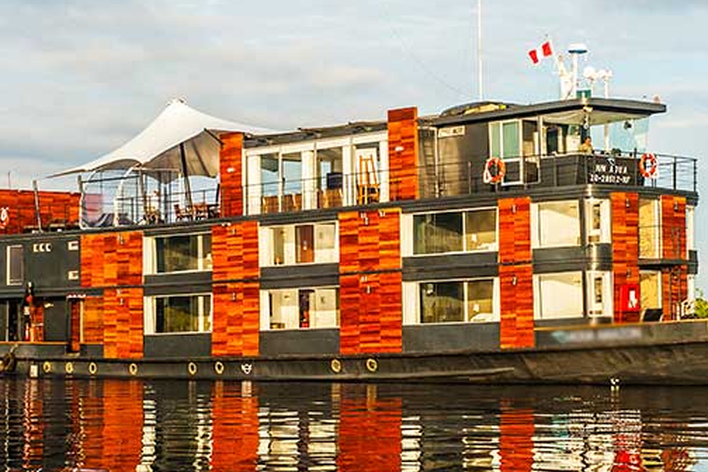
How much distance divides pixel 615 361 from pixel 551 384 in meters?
1.94

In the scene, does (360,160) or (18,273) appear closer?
(360,160)

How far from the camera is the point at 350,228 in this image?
3839cm

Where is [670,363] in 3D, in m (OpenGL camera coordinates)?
(7.26, -2.91, -32.39)

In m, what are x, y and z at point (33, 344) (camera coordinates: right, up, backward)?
(-10.32, -3.50, -46.00)

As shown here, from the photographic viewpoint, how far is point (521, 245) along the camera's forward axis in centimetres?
3489

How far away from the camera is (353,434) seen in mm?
20486

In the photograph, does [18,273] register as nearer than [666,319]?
No

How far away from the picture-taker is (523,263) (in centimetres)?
3483

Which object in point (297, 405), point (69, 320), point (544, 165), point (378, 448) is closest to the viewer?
point (378, 448)

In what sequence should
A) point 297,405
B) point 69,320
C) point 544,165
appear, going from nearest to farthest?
point 297,405, point 544,165, point 69,320

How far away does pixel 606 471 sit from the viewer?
1489 centimetres

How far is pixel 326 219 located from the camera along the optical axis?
129 feet

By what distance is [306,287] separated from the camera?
3964 centimetres

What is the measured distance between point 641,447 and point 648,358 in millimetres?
15192

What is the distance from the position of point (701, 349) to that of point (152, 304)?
59.8 feet

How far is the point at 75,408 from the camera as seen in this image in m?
29.1

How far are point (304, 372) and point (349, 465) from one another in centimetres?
2325

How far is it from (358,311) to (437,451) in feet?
67.1

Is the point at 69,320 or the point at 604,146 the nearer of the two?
the point at 604,146

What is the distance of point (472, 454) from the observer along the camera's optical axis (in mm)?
17054

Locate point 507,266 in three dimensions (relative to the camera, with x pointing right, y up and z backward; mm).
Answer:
(3815, -749, -35124)

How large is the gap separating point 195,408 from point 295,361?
11.2 metres
